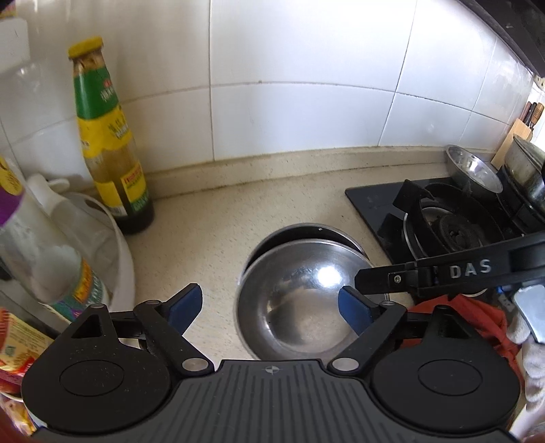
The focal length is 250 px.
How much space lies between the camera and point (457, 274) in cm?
8.9

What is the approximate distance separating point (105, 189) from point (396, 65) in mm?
486

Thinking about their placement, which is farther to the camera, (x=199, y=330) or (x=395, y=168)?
(x=395, y=168)

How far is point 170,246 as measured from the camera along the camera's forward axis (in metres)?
0.33

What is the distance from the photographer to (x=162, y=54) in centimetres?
23.7

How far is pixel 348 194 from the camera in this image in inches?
16.36

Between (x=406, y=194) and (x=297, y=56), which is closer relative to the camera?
(x=297, y=56)

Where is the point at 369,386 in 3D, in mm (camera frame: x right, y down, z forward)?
(25, 39, 52)

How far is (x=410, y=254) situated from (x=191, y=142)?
36.5 centimetres

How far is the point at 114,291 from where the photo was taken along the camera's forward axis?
0.702ft

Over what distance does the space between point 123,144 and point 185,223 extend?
0.491 ft

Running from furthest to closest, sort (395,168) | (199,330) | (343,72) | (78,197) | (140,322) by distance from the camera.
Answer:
(395,168) → (343,72) → (78,197) → (199,330) → (140,322)

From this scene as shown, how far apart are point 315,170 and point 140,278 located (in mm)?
338

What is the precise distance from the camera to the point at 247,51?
0.887ft

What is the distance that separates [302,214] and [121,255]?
0.26m

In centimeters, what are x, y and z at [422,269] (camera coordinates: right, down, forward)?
(7.1, 1.8, 10.3)

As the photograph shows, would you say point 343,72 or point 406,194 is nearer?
point 343,72

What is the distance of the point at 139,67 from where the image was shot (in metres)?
0.24

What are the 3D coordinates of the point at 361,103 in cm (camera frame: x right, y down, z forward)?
(15.5, -21.8, 38.2)

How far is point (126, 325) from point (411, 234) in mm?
385

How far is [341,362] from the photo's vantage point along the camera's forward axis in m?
0.06

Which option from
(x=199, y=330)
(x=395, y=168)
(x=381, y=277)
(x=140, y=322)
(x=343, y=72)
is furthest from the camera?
(x=395, y=168)

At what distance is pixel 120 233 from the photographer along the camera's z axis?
0.889ft
